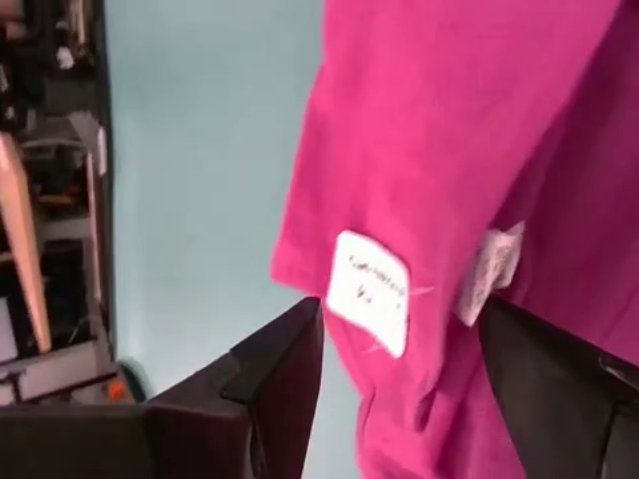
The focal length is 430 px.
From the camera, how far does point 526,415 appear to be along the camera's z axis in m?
0.078

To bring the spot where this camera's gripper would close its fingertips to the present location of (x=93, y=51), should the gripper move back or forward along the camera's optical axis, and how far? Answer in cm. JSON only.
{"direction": "forward", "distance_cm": 30.8}

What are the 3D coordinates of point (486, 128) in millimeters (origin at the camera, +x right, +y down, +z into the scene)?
(42, -28, 105)

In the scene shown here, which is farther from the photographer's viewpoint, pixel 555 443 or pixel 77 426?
pixel 555 443

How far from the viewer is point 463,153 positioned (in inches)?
4.30

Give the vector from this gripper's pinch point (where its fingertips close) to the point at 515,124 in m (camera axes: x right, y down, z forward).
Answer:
(0.027, -0.048, -0.008)

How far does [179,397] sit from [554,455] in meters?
0.061

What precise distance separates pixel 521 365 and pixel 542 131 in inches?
2.12

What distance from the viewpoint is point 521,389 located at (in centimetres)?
7.9

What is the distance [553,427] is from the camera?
0.069m

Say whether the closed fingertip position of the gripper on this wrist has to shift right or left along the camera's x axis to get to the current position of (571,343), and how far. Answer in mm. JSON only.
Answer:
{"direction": "right", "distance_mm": 25}

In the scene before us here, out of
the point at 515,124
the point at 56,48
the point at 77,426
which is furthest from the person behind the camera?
the point at 56,48

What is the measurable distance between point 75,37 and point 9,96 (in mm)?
75

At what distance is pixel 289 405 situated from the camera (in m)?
0.077

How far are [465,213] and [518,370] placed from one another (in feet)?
0.141

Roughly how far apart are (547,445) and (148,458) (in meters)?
0.066

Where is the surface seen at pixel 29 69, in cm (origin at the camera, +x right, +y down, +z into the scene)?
(-24.2, -14.3, 38.5)

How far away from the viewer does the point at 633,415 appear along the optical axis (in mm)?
51

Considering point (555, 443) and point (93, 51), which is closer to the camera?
point (555, 443)

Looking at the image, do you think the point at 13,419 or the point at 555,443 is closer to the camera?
the point at 13,419

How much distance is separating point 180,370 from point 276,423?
0.356 metres

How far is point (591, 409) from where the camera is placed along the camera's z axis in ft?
0.191

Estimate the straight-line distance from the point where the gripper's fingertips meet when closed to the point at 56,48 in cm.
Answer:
41.5

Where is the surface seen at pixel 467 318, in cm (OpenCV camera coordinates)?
(4.1, 2.2, 11.6)

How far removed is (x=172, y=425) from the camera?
1.59 inches

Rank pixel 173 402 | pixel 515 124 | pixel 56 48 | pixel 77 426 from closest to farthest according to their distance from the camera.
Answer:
1. pixel 77 426
2. pixel 173 402
3. pixel 515 124
4. pixel 56 48

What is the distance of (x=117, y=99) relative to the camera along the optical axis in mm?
422
